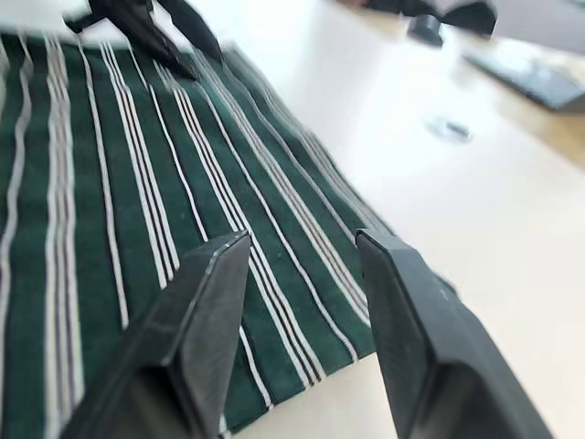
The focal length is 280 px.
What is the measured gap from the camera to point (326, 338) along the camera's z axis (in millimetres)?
130

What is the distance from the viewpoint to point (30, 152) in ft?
0.556

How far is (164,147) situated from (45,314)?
125 millimetres

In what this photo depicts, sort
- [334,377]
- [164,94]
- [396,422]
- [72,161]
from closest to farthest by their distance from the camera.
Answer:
[396,422]
[334,377]
[72,161]
[164,94]

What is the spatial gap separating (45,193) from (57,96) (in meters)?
0.110

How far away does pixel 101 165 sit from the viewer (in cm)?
17.5

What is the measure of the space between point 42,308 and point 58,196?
6.6 centimetres

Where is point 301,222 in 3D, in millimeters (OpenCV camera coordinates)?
(5, -7, 179)

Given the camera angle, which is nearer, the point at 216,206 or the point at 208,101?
the point at 216,206

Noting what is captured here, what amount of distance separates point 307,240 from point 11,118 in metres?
0.219

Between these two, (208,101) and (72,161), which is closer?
(72,161)

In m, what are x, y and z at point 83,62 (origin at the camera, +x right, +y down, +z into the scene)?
(-0.189, -0.154, 0.248)

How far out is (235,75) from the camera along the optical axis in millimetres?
292

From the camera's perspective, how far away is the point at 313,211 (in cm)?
18.7

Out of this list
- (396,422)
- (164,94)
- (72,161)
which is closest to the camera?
(396,422)

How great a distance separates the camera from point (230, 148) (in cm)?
21.4

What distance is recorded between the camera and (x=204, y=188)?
181 mm

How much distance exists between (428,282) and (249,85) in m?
0.286

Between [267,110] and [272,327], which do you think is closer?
[272,327]

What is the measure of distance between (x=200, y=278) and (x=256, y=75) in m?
0.300

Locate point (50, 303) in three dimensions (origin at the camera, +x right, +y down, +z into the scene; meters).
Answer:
(-0.107, 0.031, 0.122)

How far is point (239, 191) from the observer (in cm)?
18.6

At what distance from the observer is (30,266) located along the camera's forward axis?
0.424 feet
